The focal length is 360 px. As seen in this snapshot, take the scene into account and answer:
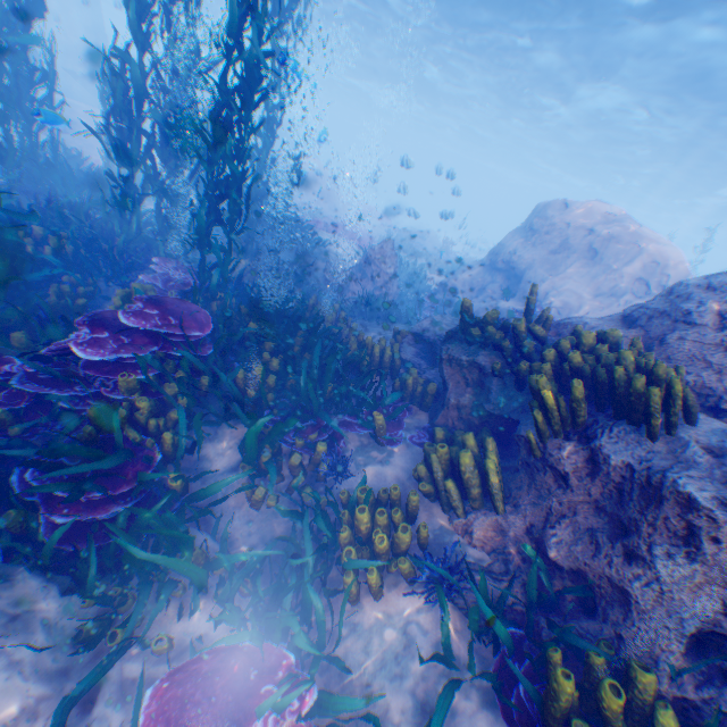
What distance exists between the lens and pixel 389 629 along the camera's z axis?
3.31m

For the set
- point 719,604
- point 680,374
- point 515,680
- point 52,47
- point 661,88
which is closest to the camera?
point 719,604

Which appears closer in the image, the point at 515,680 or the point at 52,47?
the point at 515,680

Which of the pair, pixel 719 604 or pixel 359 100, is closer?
pixel 719 604

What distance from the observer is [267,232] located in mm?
14898

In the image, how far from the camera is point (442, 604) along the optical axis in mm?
3287

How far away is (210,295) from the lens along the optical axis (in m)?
6.41

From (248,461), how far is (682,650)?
414cm

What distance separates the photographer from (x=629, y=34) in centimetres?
1582

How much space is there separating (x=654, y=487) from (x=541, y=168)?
58904 millimetres

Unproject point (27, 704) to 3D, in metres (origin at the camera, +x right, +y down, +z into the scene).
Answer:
(-2.36, 2.40, 2.55)

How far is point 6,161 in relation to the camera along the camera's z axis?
8562mm

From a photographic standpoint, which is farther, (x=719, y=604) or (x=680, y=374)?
(x=680, y=374)

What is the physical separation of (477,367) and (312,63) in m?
47.5

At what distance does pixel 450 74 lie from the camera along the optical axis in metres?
28.0

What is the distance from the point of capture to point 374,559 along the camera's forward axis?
3791 mm

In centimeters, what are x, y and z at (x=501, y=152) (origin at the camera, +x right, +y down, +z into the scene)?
(1869, -2853, 4922)

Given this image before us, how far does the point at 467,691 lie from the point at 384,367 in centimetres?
471

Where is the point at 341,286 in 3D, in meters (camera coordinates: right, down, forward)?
(-0.78, -2.68, 12.73)

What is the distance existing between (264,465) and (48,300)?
186 inches

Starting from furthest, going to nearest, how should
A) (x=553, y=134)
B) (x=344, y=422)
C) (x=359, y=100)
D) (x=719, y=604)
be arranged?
(x=359, y=100)
(x=553, y=134)
(x=344, y=422)
(x=719, y=604)

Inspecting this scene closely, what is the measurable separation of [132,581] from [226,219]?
5.49 m

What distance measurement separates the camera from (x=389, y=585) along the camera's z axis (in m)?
3.63
